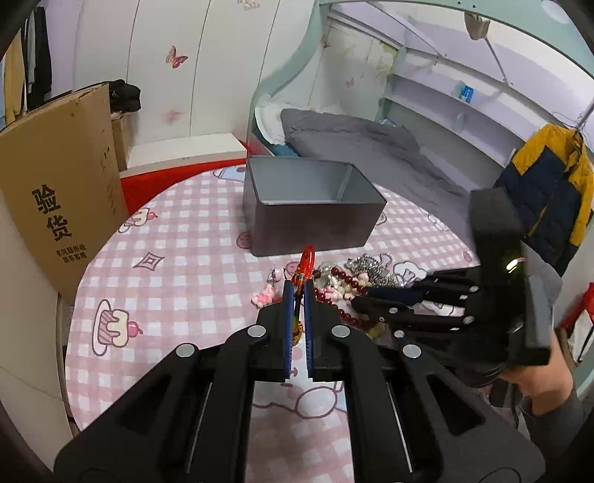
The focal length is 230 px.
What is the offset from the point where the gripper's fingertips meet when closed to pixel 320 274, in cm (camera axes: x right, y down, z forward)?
(2.0, 0.8, 8.1)

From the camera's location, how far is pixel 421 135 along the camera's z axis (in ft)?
5.048

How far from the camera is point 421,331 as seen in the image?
0.133 metres

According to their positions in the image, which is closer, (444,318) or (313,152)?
(444,318)

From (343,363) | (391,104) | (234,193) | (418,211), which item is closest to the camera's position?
(343,363)

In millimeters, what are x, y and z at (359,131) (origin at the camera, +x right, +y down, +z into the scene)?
(383, -611, 1308)

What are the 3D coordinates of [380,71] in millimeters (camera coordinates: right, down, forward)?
(669, -1288, 1470)

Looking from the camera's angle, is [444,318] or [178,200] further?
[178,200]

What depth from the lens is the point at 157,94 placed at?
2.992ft

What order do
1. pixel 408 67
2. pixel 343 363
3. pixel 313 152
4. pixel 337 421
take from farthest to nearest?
1. pixel 408 67
2. pixel 313 152
3. pixel 337 421
4. pixel 343 363

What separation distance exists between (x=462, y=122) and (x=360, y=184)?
1.532 meters

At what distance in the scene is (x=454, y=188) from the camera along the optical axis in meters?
1.076

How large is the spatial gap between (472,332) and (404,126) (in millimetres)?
1977

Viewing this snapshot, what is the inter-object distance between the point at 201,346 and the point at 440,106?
187.8 cm

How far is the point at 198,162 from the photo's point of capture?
40.55 inches

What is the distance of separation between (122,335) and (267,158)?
0.235 m

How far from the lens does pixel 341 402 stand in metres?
0.135

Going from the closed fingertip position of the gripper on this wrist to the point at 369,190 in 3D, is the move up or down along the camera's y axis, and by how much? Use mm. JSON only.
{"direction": "up", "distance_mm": 81}

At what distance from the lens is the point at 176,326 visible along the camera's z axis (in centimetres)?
15.4

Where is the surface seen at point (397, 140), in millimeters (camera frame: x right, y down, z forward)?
(684, -613, 1410)

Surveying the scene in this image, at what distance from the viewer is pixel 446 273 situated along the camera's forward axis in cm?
18.1

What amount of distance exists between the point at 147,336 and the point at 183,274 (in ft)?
0.230

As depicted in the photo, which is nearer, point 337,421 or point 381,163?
point 337,421

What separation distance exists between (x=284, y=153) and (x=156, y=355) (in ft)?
3.570

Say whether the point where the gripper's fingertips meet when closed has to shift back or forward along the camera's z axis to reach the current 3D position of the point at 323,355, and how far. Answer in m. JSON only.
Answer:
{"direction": "back", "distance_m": 0.060}

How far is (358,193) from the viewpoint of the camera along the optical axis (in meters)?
0.287

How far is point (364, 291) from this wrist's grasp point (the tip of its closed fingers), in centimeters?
10.4
